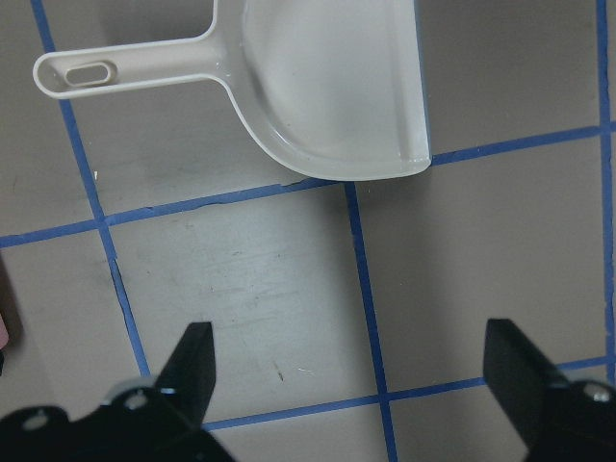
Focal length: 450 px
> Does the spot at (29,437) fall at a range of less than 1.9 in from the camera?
no
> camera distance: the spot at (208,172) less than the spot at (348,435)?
yes
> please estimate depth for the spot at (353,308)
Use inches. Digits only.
17.5
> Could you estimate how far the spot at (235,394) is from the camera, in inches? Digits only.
18.3
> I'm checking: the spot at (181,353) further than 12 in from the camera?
no
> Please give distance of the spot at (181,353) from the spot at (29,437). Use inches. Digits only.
1.6
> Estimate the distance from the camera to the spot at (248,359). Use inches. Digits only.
18.0
